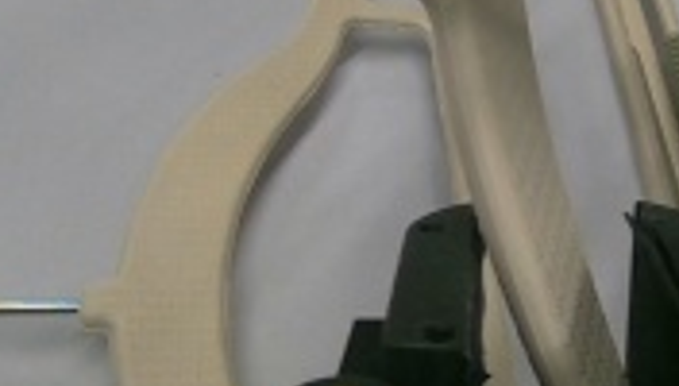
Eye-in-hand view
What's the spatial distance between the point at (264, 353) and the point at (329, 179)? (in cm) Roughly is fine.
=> I get 4 centimeters.
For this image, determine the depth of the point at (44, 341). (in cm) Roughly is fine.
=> Approximately 15 centimeters.
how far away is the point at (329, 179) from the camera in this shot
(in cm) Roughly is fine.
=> Its depth is about 18 centimeters.
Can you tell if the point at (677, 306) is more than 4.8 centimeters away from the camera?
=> yes
